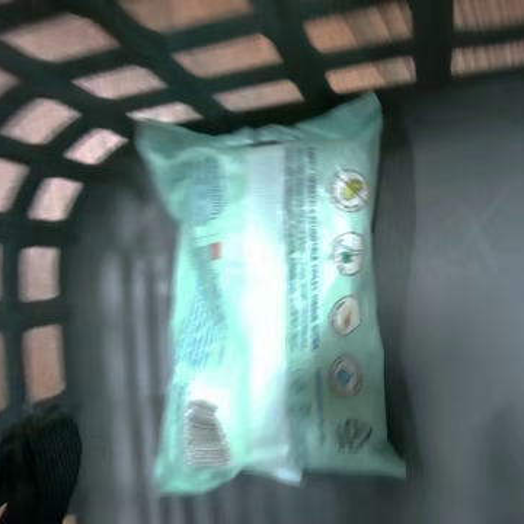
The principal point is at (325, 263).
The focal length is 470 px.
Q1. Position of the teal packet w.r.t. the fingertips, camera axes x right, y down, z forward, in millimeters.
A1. (-16, -56, 45)

